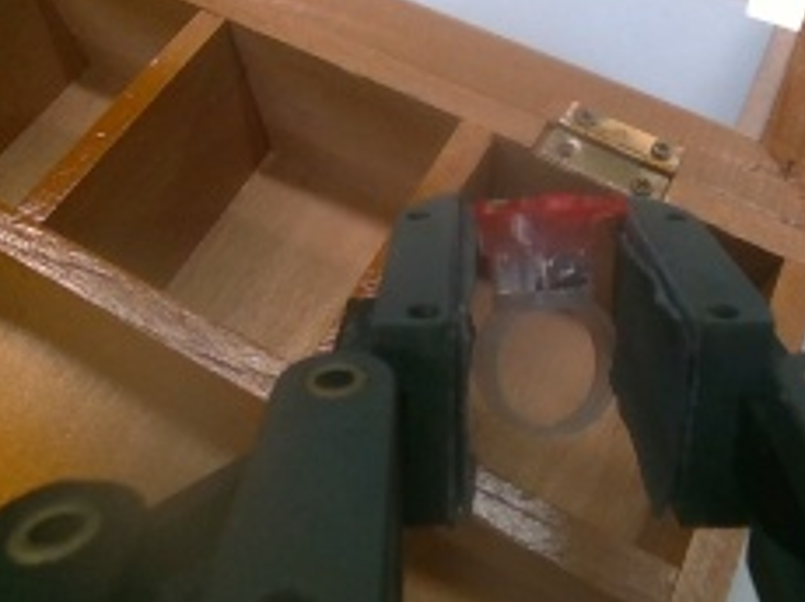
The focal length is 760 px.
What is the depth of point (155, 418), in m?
0.17
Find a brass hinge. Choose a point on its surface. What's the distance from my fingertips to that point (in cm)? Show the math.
Where the fingertips would meet: at (531, 257), depth ≈ 11.2 cm
Brass hinge: at (593, 145), depth ≈ 14.7 cm
Forward = object depth - fingertip depth = 14.7 - 11.2 = 3.5 cm
Right of the fingertips ≈ 1.5 cm
Down from the fingertips ≈ -2.0 cm
Straight-line distance = √(forward² + right² + down²) = √(3.5² + 1.5² + (-2.0)²) = 4.3 cm
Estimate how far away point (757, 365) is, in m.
0.07
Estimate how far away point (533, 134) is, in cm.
14.7
